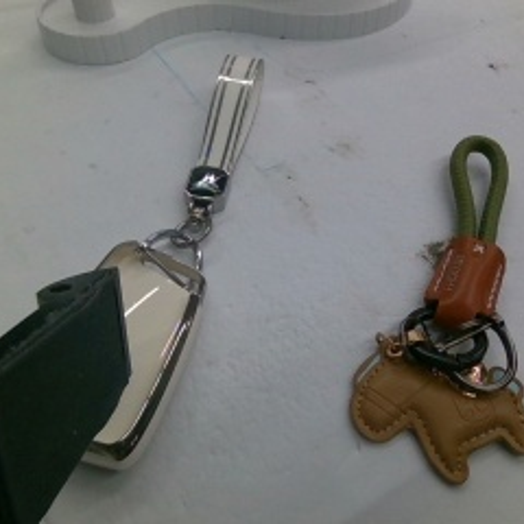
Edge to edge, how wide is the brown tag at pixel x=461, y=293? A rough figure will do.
~22 millimetres

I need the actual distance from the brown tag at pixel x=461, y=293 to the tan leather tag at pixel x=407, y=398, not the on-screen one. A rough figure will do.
~41 millimetres

